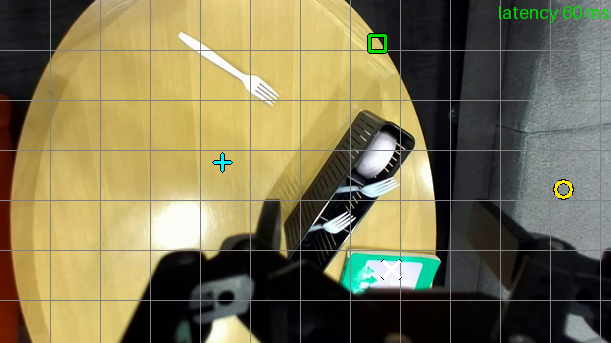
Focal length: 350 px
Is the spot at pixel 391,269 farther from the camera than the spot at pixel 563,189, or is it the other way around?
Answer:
the spot at pixel 563,189
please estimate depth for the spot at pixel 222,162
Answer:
55.7 cm
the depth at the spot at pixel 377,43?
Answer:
53.1 cm
